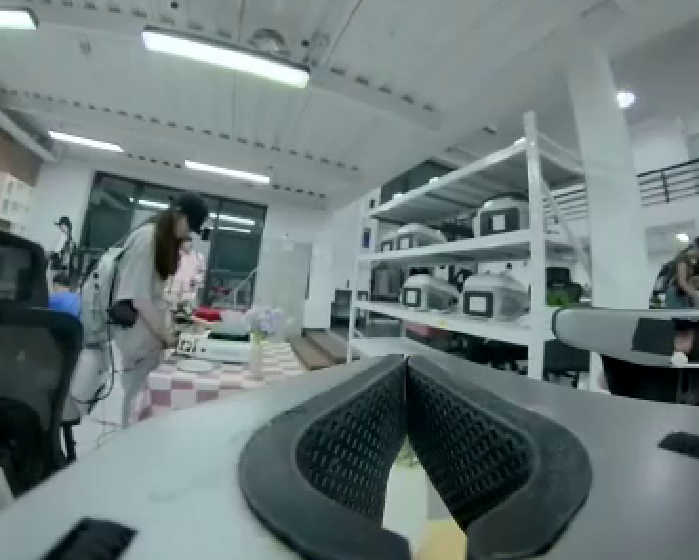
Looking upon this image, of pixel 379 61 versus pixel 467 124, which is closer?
pixel 379 61

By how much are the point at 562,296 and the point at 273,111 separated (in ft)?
10.29

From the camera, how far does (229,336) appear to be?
146.5cm

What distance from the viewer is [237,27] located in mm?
1607

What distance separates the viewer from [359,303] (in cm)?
269.2

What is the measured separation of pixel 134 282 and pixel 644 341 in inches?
58.62

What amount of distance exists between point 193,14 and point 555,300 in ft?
9.85

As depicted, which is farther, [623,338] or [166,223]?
[166,223]

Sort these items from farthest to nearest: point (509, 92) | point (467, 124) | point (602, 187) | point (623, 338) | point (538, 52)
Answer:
point (467, 124)
point (509, 92)
point (538, 52)
point (602, 187)
point (623, 338)

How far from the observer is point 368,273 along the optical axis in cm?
604.1

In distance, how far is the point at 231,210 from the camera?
519.9 cm

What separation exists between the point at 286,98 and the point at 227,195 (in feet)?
10.10

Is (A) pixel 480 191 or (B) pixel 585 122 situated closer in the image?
(B) pixel 585 122

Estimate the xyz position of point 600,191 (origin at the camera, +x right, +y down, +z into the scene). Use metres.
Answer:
(1.262, -0.394, 1.073)

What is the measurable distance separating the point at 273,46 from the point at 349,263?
4.50m

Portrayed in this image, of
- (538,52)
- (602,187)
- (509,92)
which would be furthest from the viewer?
(509,92)

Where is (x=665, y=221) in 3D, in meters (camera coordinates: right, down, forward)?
(6.638, -0.847, 3.877)

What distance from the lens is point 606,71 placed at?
995mm

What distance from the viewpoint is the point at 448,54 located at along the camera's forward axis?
163.9cm

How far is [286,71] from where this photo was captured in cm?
162.0

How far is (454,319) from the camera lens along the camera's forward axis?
1.53 metres

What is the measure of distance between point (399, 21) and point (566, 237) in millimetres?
1744

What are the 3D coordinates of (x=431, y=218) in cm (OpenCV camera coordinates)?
(74.1, -55.2, 250.1)
